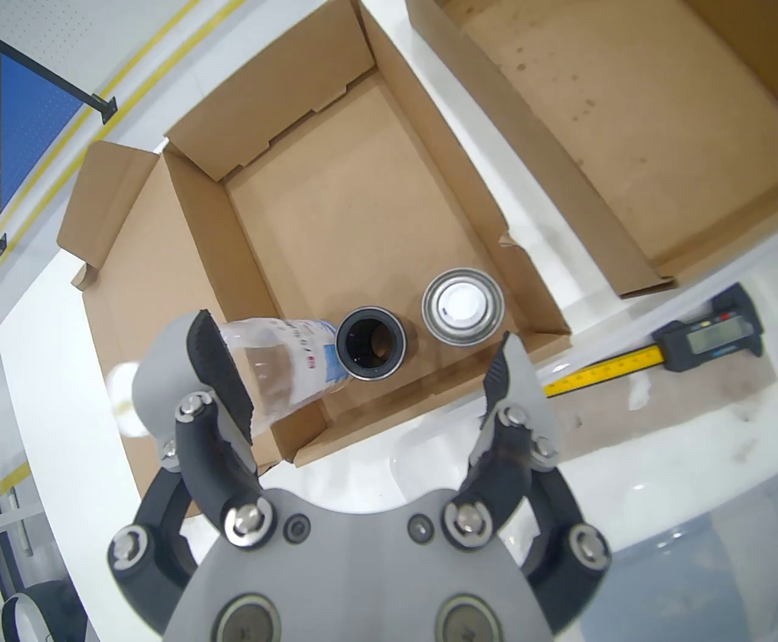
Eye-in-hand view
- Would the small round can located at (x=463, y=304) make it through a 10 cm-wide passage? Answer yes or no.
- Yes
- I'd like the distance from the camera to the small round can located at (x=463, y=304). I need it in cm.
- 14.1 cm
